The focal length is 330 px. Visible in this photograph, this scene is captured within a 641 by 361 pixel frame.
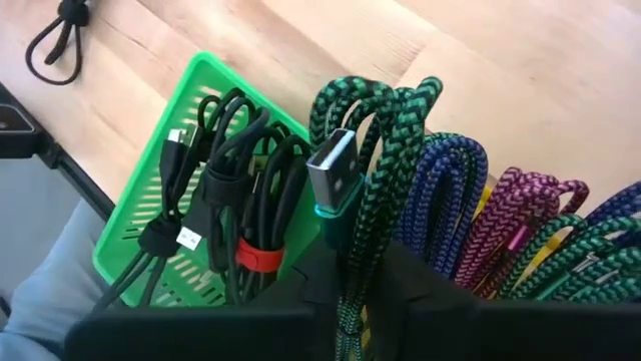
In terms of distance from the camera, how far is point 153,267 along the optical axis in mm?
207

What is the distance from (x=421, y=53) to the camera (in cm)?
17.8

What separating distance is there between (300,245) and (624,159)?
0.573ft

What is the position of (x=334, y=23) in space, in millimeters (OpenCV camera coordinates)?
(10, -95, 194)

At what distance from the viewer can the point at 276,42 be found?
0.682 feet

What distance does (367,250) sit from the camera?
3.10 inches

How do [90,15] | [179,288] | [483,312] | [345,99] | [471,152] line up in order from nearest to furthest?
[483,312] < [345,99] < [471,152] < [179,288] < [90,15]

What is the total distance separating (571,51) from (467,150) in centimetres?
11.0

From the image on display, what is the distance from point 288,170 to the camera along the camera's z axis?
6.63 inches

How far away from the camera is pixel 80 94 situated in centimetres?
27.9

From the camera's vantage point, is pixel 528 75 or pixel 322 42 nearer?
pixel 528 75

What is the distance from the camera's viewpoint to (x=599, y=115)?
151mm

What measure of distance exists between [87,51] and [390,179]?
311mm

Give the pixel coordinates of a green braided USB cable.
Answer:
(345, 150)

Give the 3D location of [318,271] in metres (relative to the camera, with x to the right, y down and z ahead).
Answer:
(0.000, 0.019, 0.071)

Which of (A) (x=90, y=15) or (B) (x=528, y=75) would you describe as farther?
(A) (x=90, y=15)

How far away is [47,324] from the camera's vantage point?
2.076 ft

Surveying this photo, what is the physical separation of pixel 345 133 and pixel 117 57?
0.267 metres
